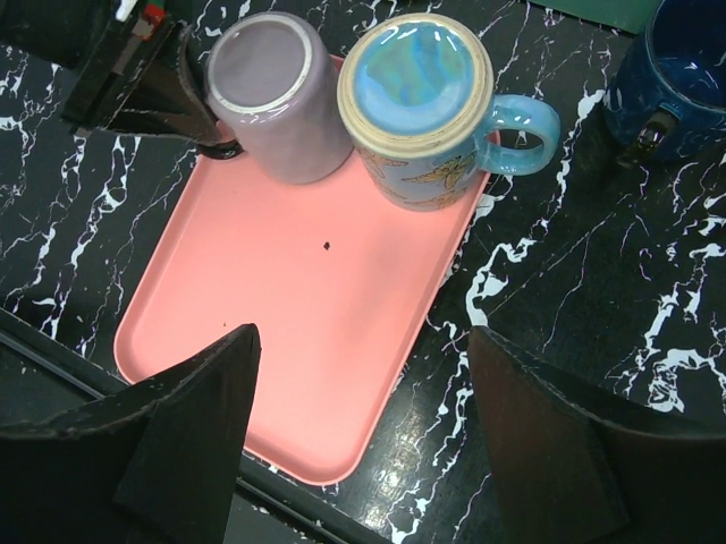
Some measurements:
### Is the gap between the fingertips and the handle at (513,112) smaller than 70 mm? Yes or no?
No

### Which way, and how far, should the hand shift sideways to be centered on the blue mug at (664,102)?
Right: 172 mm

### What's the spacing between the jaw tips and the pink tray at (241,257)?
234 mm

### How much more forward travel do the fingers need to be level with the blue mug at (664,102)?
155 mm

